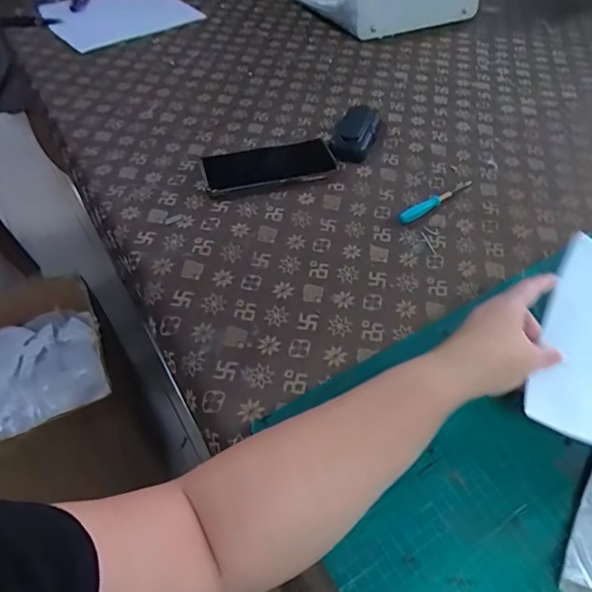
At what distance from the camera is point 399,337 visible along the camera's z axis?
464mm

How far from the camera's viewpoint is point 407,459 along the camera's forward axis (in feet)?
1.118

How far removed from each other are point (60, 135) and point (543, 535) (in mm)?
754

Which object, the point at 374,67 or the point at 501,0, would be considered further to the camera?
the point at 501,0

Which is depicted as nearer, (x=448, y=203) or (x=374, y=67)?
(x=448, y=203)

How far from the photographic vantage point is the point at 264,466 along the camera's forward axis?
0.336 metres

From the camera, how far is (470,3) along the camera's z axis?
889 mm

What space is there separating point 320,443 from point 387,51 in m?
0.730

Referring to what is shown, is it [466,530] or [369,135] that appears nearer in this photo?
[466,530]

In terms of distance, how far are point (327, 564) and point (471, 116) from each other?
61.6 cm

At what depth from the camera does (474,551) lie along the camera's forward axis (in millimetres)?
347

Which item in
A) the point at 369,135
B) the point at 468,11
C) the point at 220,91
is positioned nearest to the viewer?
the point at 369,135

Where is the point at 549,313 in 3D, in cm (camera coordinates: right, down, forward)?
(22.2, 1.5, 41.2)

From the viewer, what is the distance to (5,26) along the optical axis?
0.931 meters

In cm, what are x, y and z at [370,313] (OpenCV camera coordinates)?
(7.5, 1.7, 48.5)

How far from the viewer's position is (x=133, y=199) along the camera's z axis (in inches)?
23.07

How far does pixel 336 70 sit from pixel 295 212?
359mm

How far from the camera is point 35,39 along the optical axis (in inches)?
35.83

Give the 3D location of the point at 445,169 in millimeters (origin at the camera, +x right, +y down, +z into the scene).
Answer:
(195, -165, 615)

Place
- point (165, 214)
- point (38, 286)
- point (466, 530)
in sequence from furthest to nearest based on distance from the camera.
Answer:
point (38, 286)
point (165, 214)
point (466, 530)

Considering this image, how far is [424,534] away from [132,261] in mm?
384

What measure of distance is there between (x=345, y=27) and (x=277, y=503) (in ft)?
2.647

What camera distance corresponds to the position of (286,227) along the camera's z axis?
551 mm
